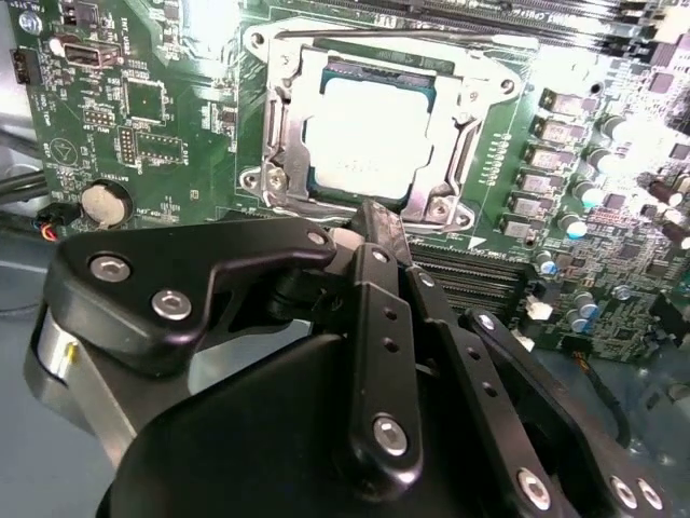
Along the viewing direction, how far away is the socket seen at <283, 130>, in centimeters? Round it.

17

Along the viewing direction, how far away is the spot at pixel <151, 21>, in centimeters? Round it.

16

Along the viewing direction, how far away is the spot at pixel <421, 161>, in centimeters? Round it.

17

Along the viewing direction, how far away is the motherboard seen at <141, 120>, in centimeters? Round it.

18

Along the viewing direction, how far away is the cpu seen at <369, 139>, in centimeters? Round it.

17

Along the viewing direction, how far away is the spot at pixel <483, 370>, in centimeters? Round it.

9

